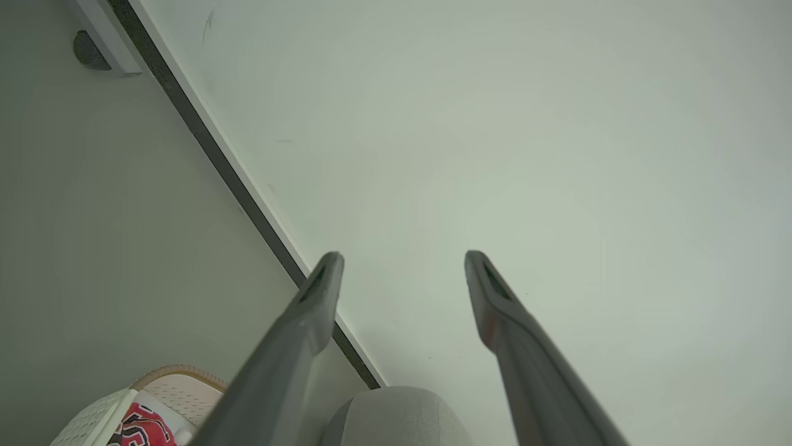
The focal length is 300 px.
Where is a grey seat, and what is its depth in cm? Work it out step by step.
Pixel: (394, 415)
Opposite edges: (334, 416), (456, 416)
Apparent size = 456 - 334 = 122 px
Real size ≈ 29.9 cm
Depth = focal length × real size / apparent size = 300 × 29.9 / 122 = 73.5 cm
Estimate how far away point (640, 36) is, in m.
0.541
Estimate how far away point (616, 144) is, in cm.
63.5
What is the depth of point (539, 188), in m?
0.694
